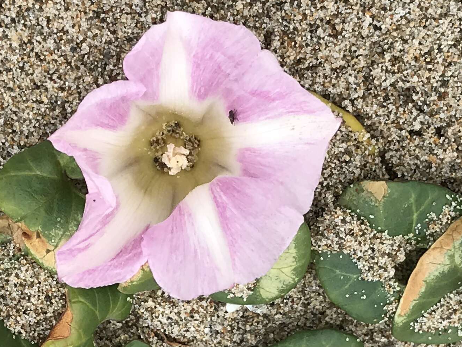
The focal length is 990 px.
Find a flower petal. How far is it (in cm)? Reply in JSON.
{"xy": [219, 238], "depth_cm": 15.5}
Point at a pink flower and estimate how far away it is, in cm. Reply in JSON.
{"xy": [192, 160], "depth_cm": 16.2}
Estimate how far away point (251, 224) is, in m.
0.156
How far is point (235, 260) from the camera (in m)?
0.156
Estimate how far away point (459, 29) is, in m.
0.183
